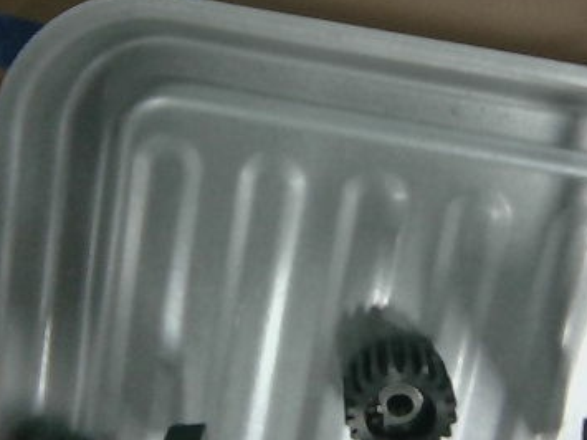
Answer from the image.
Give the depth of the point at (276, 411) relative to the camera. (Unit: inches)
Answer: around 6.4 in
How far back from the lens is the tray at (300, 93), in inches?
Answer: around 5.7 in
How far away from the viewer does the point at (397, 23) sit, in inches?
Answer: around 5.6 in
